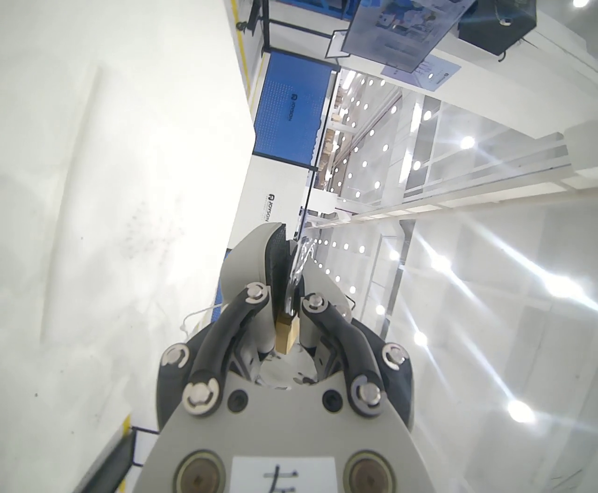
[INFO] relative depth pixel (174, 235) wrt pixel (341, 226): -8.42 m
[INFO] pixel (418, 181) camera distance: 5.82 m
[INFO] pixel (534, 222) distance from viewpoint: 3.88 m
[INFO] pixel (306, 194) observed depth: 3.39 m
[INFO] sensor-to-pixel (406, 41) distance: 1.99 m
